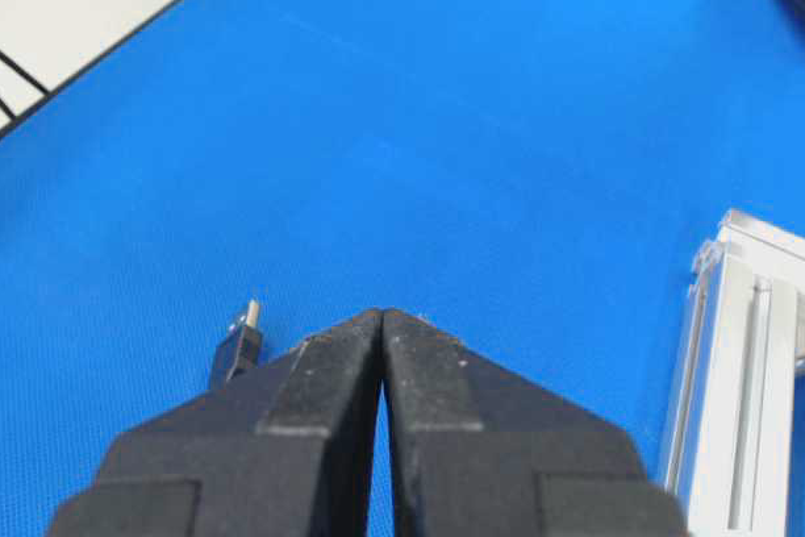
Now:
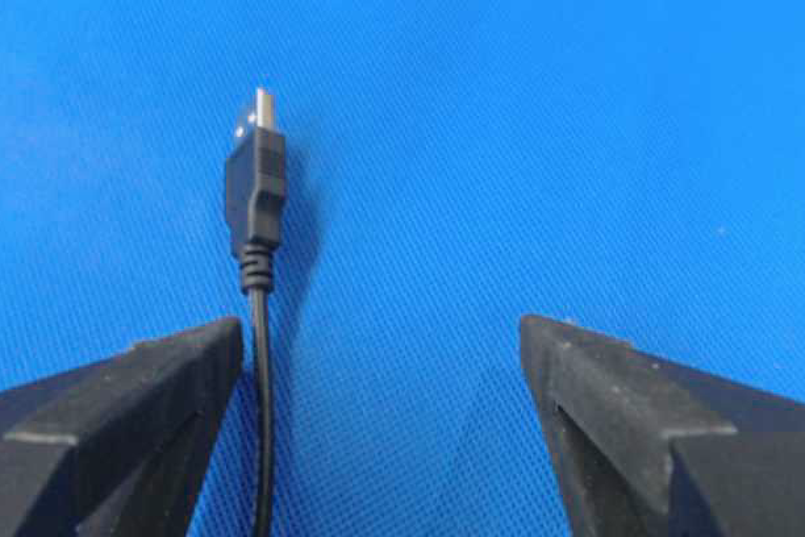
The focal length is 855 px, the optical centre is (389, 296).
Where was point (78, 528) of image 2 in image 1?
on the gripper
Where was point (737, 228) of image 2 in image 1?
hidden
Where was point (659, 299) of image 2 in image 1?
hidden
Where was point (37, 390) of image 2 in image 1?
on the gripper
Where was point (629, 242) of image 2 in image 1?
hidden
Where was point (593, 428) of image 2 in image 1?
on the gripper
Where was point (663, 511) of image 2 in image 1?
on the gripper
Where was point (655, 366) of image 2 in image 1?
on the gripper
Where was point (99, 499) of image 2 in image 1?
on the gripper
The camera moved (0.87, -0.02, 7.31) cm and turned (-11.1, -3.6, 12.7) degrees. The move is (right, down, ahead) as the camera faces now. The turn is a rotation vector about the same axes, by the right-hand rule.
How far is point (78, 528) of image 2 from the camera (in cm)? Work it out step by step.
In image 1: it moves with the camera, so can't triangulate
Depth by eye ≈ 9.2 cm
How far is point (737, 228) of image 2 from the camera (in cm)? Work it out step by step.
In image 1: hidden, so can't triangulate
Depth by eye ≈ 18.9 cm
